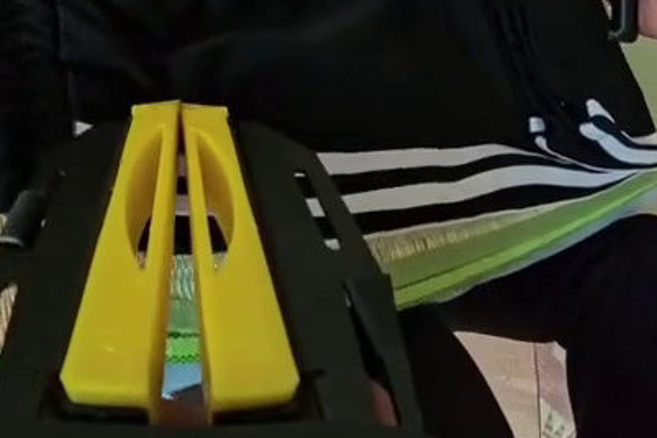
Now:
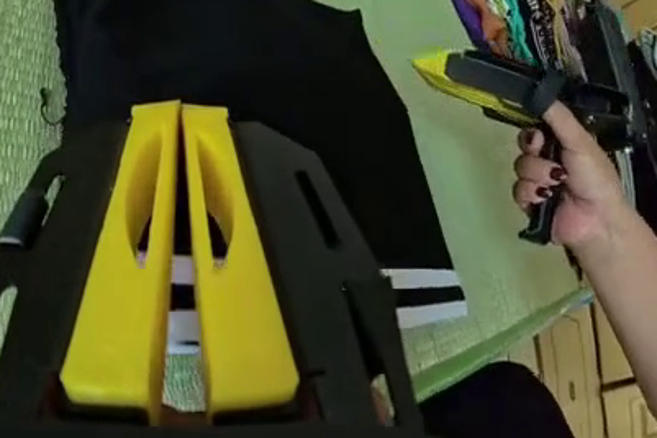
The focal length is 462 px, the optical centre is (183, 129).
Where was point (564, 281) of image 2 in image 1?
out of view
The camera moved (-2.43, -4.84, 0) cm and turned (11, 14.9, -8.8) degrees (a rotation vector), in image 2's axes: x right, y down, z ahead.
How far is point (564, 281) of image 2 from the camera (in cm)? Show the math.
Same point in image 1: out of view, so can't triangulate
Depth by eye: about 79.1 cm
